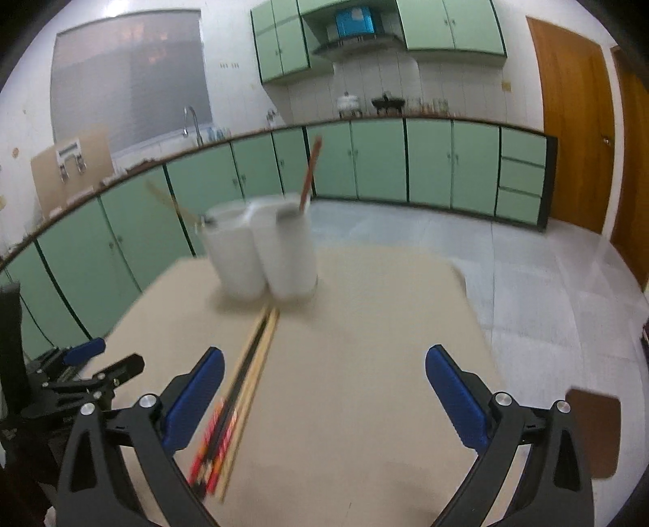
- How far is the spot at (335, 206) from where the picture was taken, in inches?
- 88.5 inches
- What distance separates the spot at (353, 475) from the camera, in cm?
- 14.6 centimetres
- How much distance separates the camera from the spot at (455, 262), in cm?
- 125.7 centimetres
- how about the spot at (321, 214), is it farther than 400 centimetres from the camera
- no
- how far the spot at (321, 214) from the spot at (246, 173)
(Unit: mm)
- 743 millimetres
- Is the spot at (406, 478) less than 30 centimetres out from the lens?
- yes
